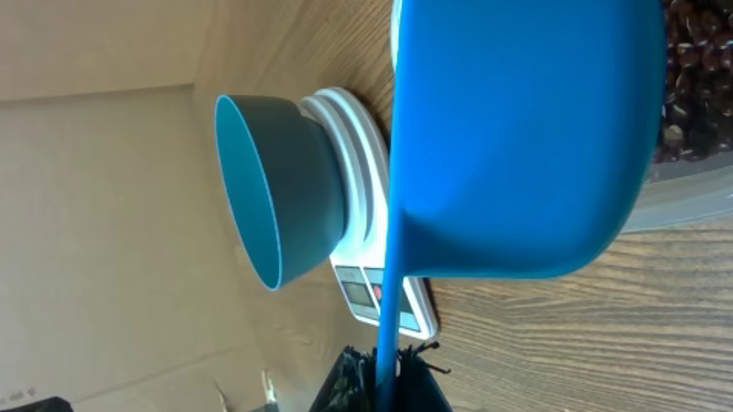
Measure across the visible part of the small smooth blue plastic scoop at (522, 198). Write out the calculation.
Physical span ≈ 4.1 cm
Edge pixels: (390, 190), (631, 206)
Span in the image = √((631 - 390)² + (206 - 190)²) = 242 px
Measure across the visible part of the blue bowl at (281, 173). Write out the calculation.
Physical span ≈ 13.6 cm
Edge pixels: (259, 96), (307, 269)
Span in the image = √((307 - 259)² + (269 - 96)²) = 180 px
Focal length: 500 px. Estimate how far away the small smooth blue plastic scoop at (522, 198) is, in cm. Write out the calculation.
Distance from the camera = focal length · physical span / span in the image = 500 · 4.1 / 242 = 8.5 cm
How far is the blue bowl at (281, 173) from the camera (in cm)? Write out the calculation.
Distance from the camera = focal length · physical span / span in the image = 500 · 13.6 / 180 = 37.8 cm
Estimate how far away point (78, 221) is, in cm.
99.0
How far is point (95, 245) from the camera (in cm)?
100.9
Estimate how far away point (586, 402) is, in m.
0.272
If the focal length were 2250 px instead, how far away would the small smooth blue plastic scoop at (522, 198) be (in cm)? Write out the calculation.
Distance from the camera = focal length · physical span / span in the image = 2250 · 4.1 / 242 = 38.1 cm
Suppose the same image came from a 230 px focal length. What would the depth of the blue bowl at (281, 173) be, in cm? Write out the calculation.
Distance from the camera = focal length · physical span / span in the image = 230 · 13.6 / 180 = 17.4 cm
